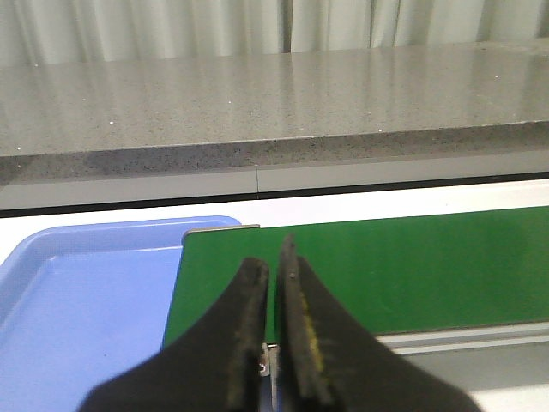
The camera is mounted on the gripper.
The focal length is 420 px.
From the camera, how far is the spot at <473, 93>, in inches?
29.3 inches
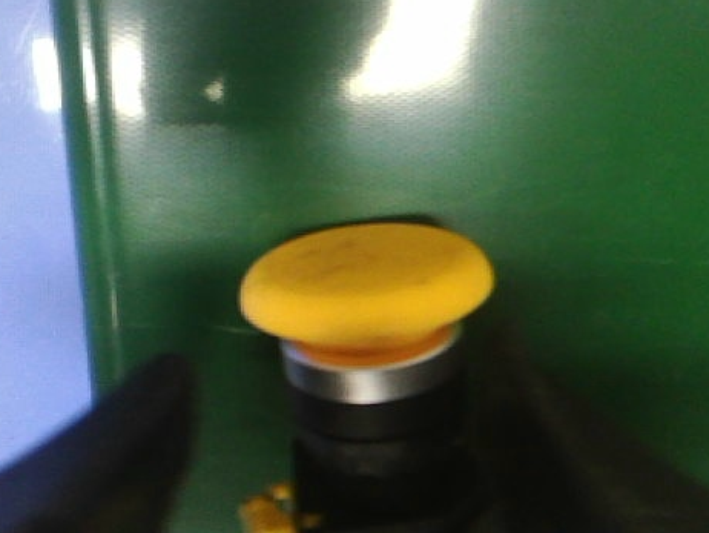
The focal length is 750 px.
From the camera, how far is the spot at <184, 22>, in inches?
4.9 inches
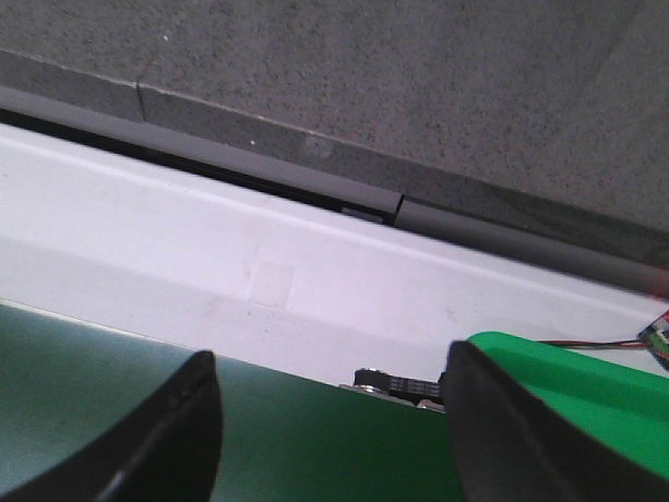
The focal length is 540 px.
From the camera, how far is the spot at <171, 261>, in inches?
17.2 inches
